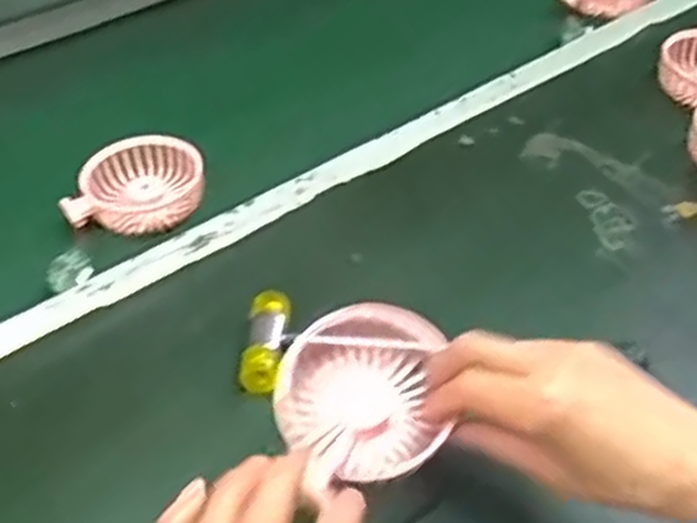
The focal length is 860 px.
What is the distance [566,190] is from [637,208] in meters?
0.053

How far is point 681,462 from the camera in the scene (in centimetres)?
37.2

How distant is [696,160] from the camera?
0.647m

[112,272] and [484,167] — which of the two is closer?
[112,272]

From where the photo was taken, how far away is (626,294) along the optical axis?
1.951 ft

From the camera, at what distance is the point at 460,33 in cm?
93.0

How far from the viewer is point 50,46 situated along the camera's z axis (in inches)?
32.51

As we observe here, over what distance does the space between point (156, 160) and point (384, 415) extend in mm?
320

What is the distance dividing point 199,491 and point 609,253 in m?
0.353

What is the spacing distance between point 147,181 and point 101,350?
0.186 metres

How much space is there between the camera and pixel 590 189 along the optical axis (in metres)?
0.631

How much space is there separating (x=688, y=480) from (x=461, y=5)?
649 millimetres

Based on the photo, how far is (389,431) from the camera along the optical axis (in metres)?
0.450

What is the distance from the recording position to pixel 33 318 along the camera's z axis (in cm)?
56.3

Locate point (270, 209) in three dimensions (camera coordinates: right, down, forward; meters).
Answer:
(-0.057, -0.038, 0.629)

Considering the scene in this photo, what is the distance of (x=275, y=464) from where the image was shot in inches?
14.54

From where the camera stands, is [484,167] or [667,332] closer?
[667,332]

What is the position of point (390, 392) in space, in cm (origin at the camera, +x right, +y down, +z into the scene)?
(2.3, 6.9, 46.2)

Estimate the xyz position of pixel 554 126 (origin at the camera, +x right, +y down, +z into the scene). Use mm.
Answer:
(163, -107, 673)

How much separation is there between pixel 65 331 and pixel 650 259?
39.0 cm
